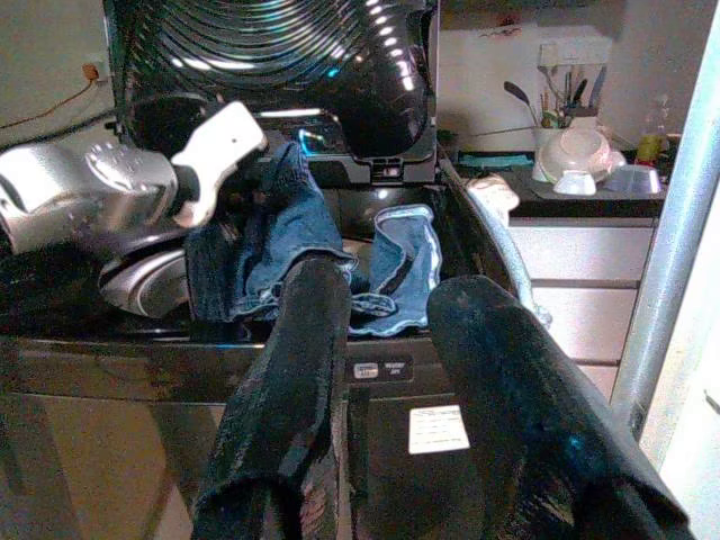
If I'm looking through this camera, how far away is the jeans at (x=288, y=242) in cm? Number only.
47.4
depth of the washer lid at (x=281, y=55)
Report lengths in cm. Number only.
57.8
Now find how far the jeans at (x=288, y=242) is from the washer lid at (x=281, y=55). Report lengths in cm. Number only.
26.6
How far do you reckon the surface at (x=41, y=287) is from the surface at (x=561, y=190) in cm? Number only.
116.1
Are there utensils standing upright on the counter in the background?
Yes, utensils are standing upright on the counter in the background.
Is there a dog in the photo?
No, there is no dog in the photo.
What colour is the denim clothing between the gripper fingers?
The denim clothing is blue.
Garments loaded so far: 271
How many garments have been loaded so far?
So far, 271 garments have been loaded.
